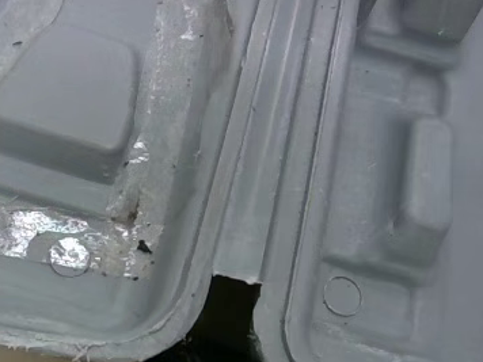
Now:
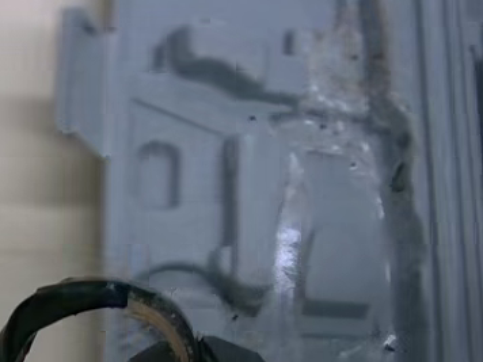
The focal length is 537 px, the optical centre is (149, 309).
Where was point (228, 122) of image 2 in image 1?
out of view
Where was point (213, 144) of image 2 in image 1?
out of view
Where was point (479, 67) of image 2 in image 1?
out of view
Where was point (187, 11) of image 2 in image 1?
out of view
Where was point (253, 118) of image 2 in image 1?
out of view
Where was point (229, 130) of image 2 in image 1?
out of view
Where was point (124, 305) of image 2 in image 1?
moved
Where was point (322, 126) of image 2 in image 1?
out of view
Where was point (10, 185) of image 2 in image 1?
out of view
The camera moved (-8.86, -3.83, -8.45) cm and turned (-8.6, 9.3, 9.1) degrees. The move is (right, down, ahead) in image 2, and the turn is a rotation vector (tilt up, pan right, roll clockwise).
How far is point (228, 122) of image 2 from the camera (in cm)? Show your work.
In image 1: out of view, so can't triangulate
Depth ≈ 18.1 cm
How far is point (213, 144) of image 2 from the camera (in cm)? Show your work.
In image 1: out of view, so can't triangulate
Depth ≈ 17.8 cm
